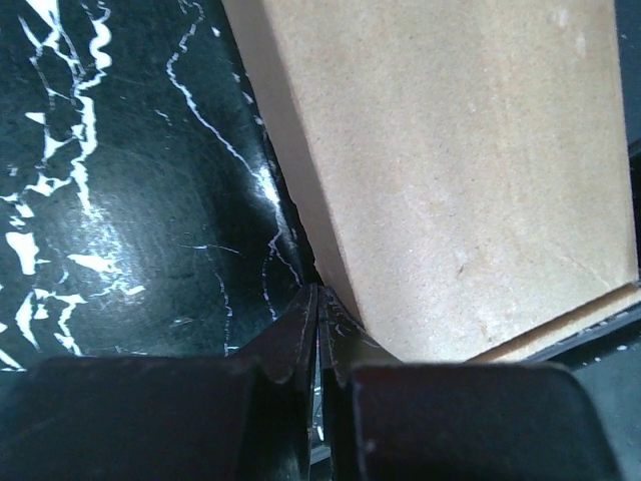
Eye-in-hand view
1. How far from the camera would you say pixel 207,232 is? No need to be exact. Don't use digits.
one hundred thirty-nine millimetres
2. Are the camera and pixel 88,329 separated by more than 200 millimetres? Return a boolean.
false
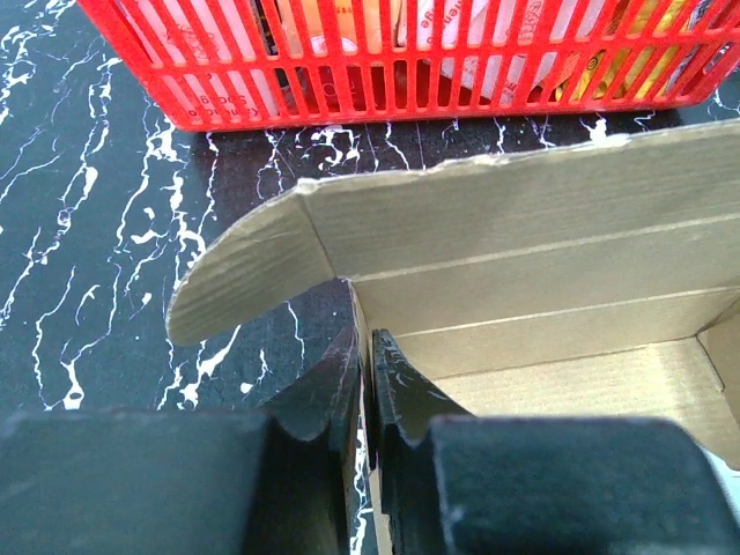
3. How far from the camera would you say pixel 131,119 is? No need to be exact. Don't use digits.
three hundred fifty-eight millimetres
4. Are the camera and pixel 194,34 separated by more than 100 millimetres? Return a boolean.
true
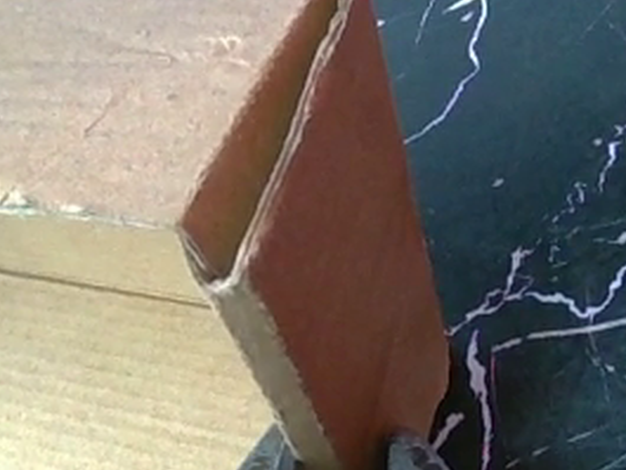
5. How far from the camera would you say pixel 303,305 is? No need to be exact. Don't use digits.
one hundred six millimetres
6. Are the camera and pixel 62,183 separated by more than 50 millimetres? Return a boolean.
true
